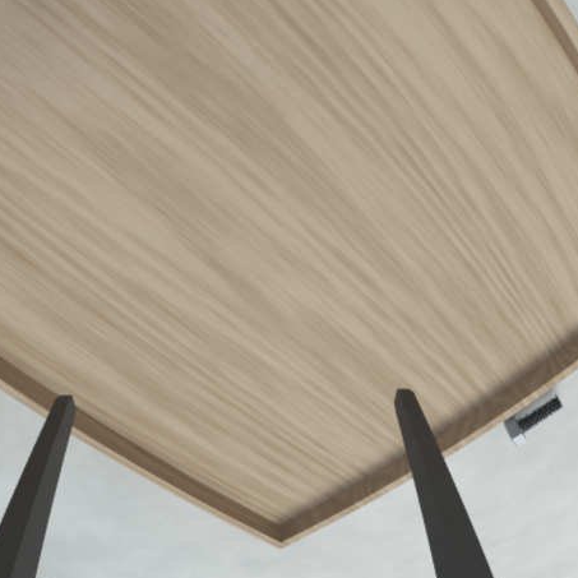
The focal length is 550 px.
The z-distance from the camera to the tray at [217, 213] is 6.5 inches.
Measured sideways from the fingers, the position of the bolt is 5.1 inches to the right.
The gripper's remaining advance to be level with the bolt is 2.9 inches.
The left/right gap between the gripper fingers and the tray measures 0.2 inches to the left.
